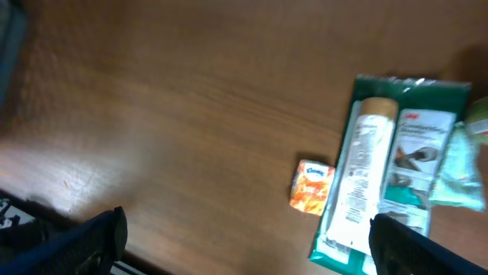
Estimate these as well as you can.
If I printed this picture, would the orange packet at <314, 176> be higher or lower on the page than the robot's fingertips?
higher
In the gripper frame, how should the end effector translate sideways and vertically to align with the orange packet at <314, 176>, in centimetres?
right by 10.9; down by 14.0
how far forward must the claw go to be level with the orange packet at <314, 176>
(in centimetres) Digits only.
24.6
